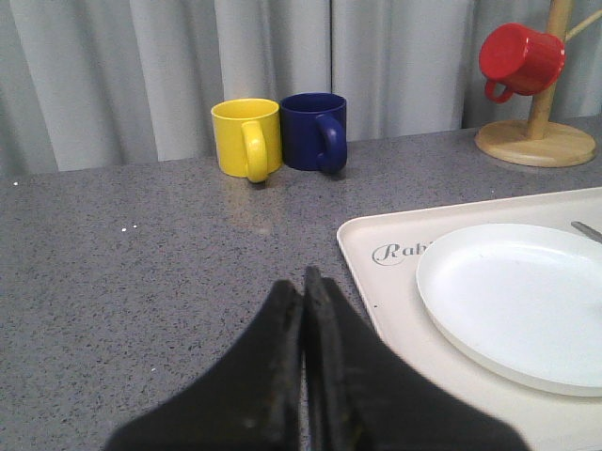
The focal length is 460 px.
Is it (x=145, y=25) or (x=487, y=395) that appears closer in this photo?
(x=487, y=395)

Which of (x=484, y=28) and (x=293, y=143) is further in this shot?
(x=484, y=28)

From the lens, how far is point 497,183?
0.550m

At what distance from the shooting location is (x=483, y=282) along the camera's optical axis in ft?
1.280

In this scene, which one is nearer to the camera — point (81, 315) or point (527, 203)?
point (81, 315)

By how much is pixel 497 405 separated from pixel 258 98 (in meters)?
0.486

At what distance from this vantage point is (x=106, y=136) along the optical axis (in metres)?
0.649

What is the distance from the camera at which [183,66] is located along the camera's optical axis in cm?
61.8

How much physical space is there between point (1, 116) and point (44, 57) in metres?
0.125

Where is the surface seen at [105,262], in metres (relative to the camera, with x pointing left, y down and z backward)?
(0.190, 0.056, -0.450)

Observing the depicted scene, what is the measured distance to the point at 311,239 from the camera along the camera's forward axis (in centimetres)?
46.8

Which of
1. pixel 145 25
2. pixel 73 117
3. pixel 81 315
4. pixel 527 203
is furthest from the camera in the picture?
pixel 73 117

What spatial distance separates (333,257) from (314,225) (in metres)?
0.063

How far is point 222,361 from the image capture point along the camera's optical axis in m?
0.079

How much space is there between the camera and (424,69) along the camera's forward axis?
2.164 ft

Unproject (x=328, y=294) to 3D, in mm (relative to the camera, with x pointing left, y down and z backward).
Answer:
(-6, 21, -107)

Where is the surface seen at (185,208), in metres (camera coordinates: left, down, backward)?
(0.136, 0.004, -0.539)

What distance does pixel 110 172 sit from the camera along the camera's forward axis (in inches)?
25.30

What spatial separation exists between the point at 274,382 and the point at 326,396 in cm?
1.6

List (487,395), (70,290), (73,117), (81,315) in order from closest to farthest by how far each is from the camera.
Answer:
(487,395), (81,315), (70,290), (73,117)

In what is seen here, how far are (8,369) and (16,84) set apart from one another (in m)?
0.426

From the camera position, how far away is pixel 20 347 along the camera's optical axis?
358mm

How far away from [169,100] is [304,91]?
18.4cm
